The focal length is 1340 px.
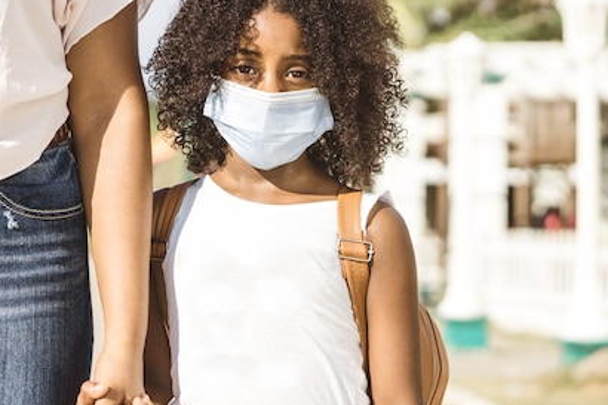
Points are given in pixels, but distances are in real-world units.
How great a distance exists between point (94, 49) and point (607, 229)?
15.3 m

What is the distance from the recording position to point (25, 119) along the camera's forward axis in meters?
1.91

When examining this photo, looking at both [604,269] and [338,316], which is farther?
[604,269]

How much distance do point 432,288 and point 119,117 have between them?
1562 cm

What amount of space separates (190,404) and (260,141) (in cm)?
46

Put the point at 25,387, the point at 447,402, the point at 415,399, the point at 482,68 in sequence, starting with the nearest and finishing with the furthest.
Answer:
the point at 25,387 < the point at 415,399 < the point at 447,402 < the point at 482,68

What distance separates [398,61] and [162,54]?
0.45 m

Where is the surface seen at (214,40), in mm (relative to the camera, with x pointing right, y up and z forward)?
(-159, 286, 2377)

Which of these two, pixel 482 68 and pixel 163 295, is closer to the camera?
pixel 163 295

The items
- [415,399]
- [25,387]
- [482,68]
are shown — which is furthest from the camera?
[482,68]

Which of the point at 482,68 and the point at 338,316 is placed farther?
the point at 482,68

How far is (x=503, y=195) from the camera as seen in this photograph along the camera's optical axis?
15380 mm

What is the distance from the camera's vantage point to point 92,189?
6.55 feet

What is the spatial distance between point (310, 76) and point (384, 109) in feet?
0.72

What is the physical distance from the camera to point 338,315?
2.25m

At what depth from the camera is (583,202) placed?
10.4m

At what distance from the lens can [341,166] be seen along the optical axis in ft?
8.13

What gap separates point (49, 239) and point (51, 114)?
7.2 inches

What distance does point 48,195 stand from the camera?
1.92m

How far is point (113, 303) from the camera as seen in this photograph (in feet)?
6.49

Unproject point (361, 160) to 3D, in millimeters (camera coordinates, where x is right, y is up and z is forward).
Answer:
(104, 76, 2454)

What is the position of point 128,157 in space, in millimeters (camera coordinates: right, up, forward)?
(-262, 66, 2004)

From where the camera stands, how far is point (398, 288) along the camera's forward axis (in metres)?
2.22
